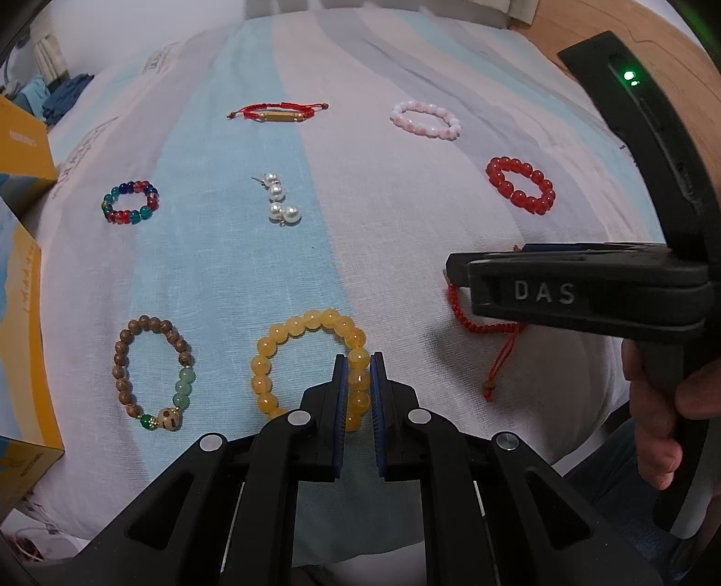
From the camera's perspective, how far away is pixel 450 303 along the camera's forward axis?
16.0 centimetres

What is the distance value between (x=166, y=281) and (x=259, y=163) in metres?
0.119

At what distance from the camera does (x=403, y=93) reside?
0.978 feet

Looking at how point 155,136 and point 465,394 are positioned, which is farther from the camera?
point 155,136

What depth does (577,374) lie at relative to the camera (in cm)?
14.4

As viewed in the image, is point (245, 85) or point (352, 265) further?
point (245, 85)

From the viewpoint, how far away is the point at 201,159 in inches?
8.17

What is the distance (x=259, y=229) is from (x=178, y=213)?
7.4 cm

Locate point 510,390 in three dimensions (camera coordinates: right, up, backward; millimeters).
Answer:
(85, -55, -138)

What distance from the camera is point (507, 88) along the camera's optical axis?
0.397m

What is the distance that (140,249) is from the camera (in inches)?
6.25

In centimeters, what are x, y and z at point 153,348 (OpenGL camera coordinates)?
(-11.9, -3.2, -12.9)

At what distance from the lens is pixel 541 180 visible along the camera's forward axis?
0.230 meters

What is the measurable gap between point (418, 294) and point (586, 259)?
0.104 meters

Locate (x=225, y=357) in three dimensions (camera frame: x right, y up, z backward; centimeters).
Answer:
(-7.1, -3.4, -13.5)

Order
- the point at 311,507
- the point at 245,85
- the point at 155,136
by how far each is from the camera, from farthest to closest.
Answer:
the point at 245,85, the point at 155,136, the point at 311,507

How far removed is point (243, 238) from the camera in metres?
0.170

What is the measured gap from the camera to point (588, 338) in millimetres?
157

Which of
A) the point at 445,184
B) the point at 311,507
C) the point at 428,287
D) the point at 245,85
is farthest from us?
the point at 245,85

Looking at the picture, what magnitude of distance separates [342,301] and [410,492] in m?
0.107

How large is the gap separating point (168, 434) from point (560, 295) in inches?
7.16

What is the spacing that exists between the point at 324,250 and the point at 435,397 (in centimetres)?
10.6

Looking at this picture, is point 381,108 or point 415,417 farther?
point 381,108
